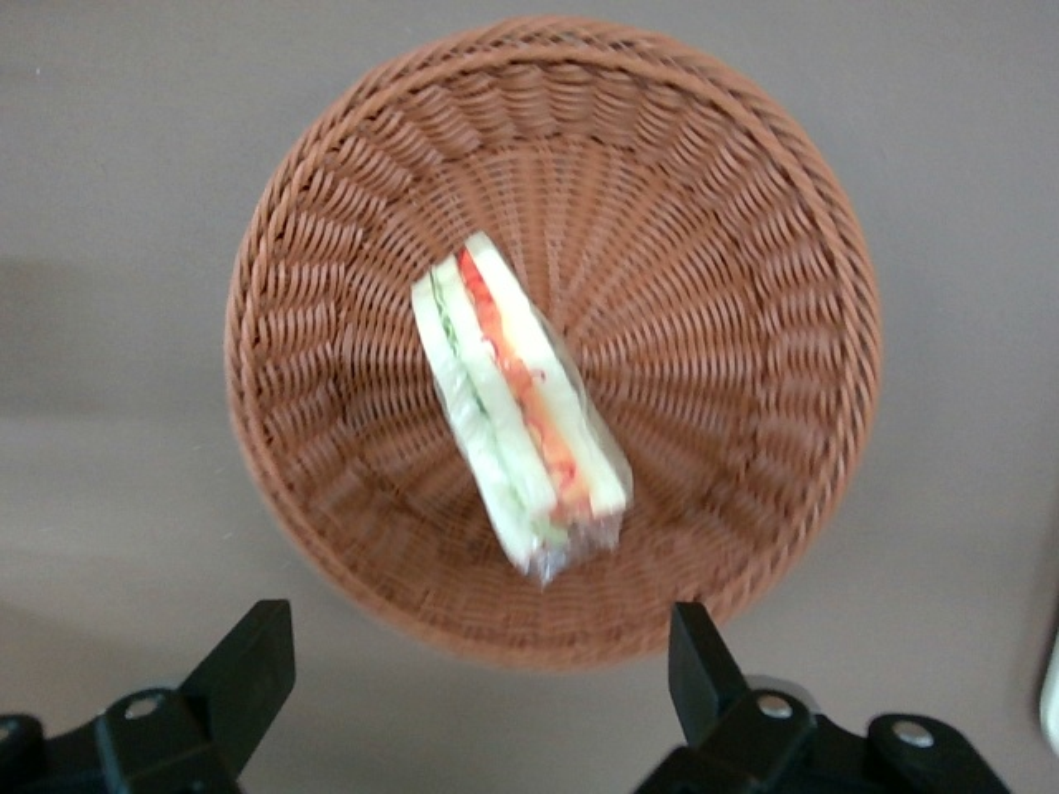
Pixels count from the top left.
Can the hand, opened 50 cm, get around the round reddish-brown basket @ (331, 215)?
Yes
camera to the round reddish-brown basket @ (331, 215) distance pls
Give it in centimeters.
~29.6 cm
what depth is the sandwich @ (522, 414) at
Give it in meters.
~0.245 m
